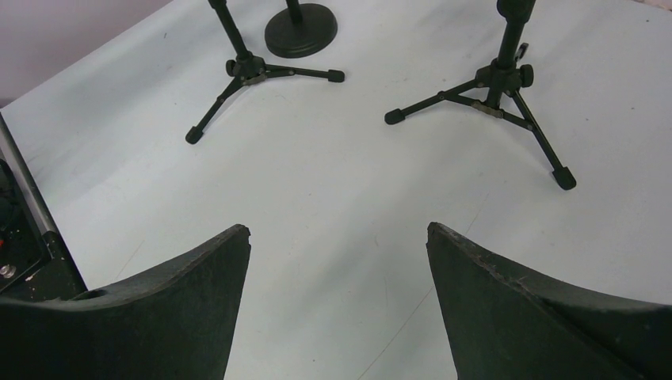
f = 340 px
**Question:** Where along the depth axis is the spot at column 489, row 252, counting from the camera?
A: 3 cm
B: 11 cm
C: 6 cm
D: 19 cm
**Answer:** B

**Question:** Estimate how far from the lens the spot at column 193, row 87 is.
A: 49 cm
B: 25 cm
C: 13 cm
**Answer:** A

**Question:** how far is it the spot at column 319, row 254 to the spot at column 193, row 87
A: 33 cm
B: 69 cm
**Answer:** A

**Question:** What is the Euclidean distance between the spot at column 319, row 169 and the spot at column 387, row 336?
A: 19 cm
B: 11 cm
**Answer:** A

